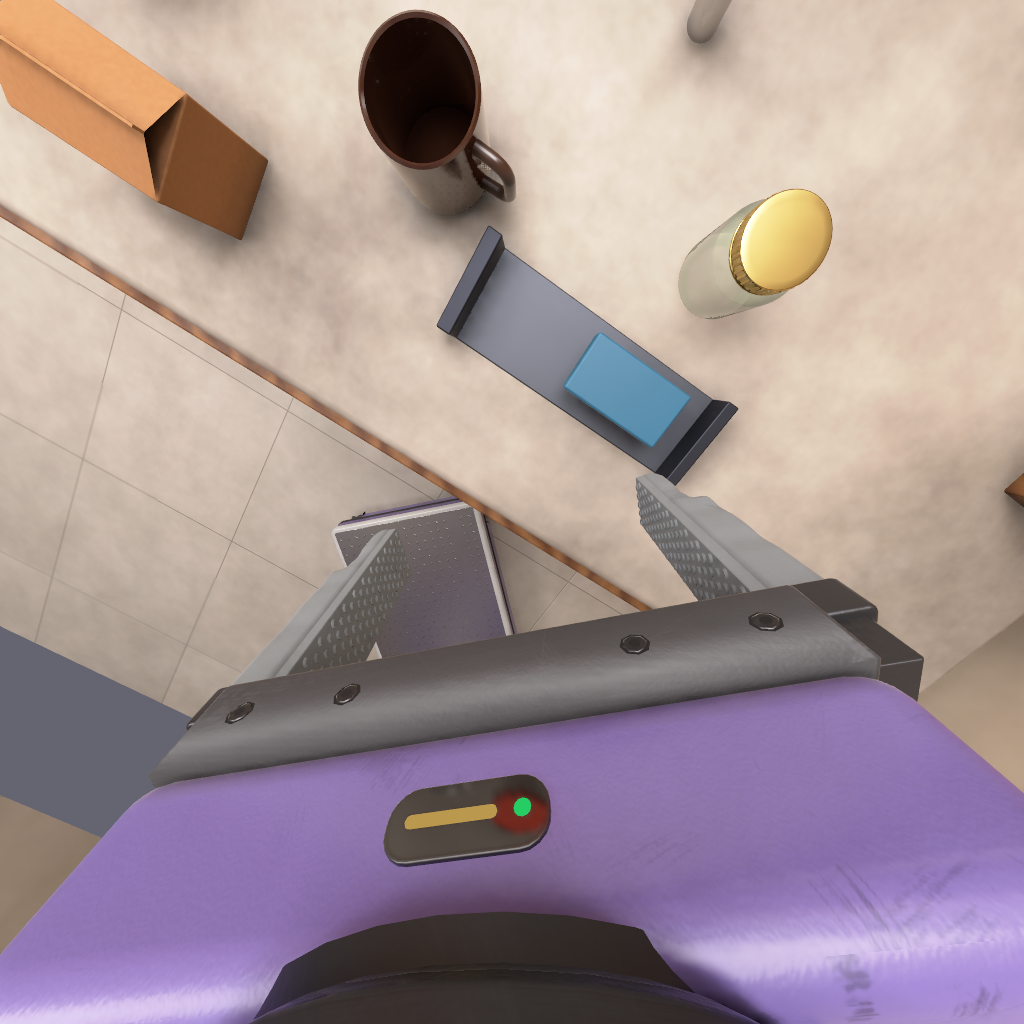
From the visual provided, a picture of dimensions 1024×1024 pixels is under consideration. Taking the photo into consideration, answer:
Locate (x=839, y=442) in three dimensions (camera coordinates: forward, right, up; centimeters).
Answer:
(45.0, 36.9, 7.8)

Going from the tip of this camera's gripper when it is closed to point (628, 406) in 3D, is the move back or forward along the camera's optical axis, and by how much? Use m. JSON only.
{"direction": "forward", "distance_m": 0.204}

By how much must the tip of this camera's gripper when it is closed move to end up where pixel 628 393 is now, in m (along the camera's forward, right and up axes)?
(0.200, 0.110, 0.121)

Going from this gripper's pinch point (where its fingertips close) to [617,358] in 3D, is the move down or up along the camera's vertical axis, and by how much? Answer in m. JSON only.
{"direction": "up", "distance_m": 0.152}

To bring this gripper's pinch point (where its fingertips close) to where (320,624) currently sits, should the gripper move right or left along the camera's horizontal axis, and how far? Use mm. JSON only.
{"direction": "left", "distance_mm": 60}

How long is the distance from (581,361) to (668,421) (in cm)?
10.4

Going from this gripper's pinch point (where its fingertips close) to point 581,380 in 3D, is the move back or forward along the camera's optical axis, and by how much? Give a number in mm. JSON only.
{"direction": "forward", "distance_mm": 199}

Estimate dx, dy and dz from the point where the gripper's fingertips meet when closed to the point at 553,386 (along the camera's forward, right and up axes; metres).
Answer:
(0.258, 0.043, 0.146)

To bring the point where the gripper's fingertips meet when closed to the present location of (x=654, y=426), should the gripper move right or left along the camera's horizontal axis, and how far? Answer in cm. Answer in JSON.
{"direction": "right", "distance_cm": 13.8}

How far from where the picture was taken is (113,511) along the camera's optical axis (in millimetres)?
1563

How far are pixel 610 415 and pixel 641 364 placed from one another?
53 mm

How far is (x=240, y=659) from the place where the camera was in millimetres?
1771

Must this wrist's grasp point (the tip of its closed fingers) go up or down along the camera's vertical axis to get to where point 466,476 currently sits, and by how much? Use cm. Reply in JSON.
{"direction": "up", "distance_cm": 5.0}

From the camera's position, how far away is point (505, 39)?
0.352 metres

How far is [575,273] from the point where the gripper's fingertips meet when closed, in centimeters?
34.1

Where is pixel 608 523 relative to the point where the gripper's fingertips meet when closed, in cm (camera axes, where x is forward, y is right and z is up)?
(30.9, 11.7, -0.7)

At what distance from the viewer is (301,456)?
1.452m

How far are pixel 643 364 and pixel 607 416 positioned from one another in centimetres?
5.7

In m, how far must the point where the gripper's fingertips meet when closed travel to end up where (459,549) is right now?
1.167

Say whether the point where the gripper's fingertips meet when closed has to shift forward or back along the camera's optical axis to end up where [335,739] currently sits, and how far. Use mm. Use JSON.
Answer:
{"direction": "back", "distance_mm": 124}
